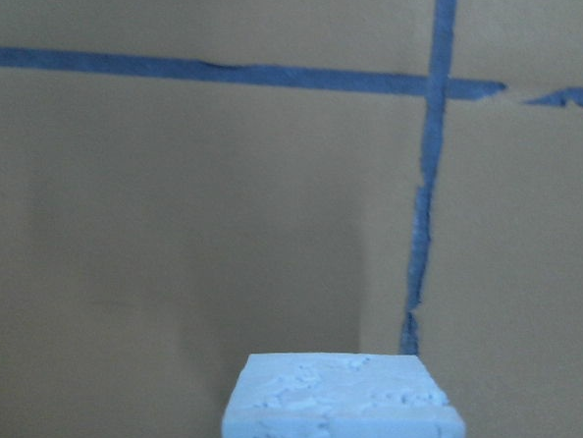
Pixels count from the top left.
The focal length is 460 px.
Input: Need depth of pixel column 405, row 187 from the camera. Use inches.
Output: About 8.4 in from the camera.
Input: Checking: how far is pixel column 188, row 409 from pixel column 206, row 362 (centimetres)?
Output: I get 2.4 cm.
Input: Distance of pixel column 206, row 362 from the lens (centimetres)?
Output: Maybe 21.8 cm.
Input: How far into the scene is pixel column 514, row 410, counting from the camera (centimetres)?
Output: Estimated at 21.2 cm.
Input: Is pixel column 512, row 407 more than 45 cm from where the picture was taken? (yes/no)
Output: No
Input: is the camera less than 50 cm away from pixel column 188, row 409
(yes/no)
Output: Yes
